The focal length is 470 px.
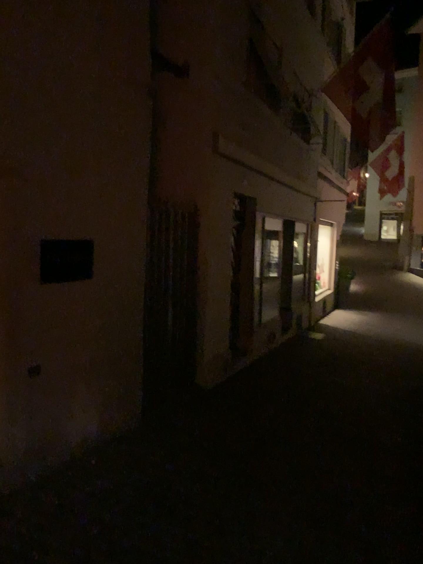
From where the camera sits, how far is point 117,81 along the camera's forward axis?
3.70 meters

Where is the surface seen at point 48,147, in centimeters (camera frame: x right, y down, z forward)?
(-108, -86, 312)

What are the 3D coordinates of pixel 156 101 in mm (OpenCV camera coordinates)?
(-485, -1562, 4188)

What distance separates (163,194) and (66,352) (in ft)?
6.14

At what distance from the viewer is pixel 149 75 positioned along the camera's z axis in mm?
4020

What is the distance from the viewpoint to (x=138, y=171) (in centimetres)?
404

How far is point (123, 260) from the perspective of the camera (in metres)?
3.99

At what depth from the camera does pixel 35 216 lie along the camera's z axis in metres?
3.09

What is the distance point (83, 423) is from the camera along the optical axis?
3.71 metres

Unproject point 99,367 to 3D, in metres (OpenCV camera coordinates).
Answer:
(-0.91, 0.76, 3.83)

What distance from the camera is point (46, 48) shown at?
9.87 feet

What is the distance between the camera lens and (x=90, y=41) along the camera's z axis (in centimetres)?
338

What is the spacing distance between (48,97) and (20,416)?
6.98ft

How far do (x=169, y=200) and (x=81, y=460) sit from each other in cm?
253

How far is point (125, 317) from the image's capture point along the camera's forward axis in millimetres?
4090
